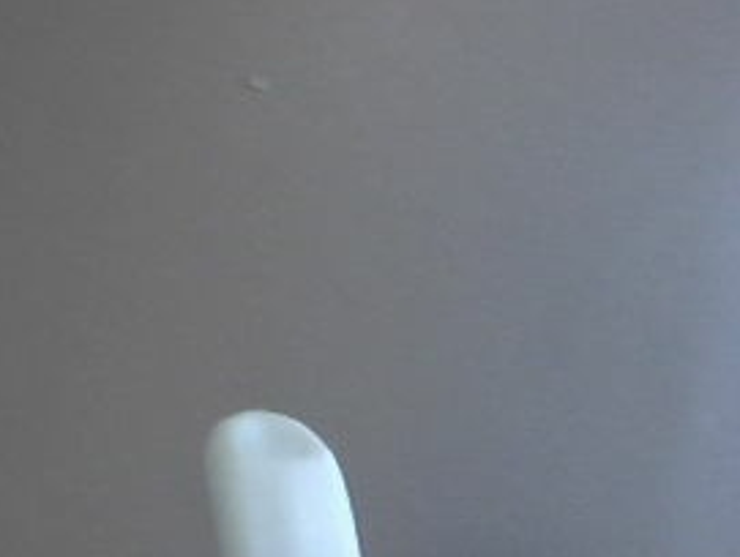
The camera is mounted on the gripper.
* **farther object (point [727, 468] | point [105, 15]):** point [727, 468]
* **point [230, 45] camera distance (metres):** 0.287
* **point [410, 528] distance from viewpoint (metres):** 0.296
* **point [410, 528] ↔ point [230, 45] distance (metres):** 0.117
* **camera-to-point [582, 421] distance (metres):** 0.323
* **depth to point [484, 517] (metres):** 0.306
